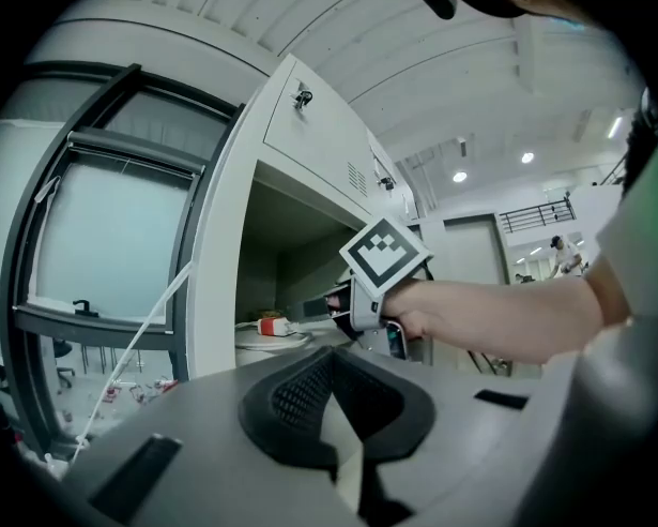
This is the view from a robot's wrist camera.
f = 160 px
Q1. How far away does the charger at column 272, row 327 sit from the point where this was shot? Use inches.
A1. 10.3

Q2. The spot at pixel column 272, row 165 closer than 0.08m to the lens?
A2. No.

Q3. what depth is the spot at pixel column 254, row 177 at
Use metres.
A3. 0.170

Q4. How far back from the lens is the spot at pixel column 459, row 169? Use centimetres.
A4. 391.4

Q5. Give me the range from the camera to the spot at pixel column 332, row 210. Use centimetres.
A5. 25.9

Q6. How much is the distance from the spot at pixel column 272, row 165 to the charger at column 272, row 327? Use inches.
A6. 9.7

